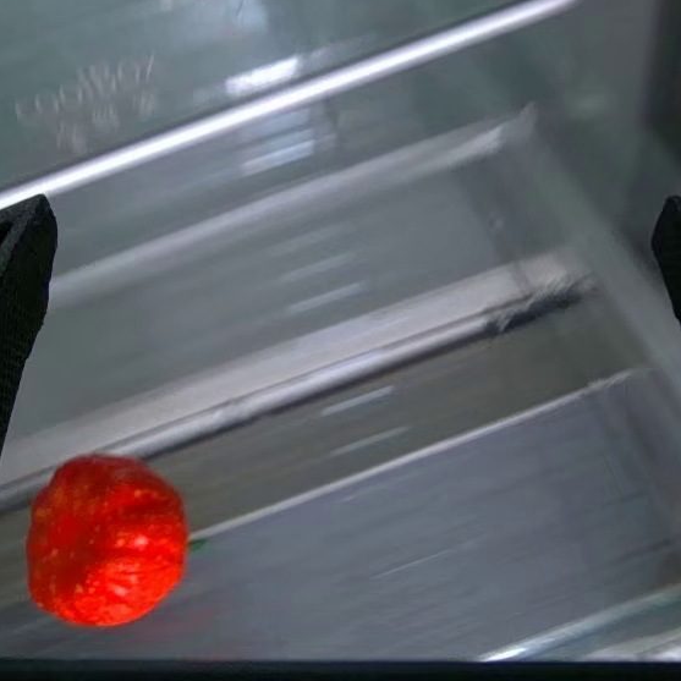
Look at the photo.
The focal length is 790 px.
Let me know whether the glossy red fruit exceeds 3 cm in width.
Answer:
Yes
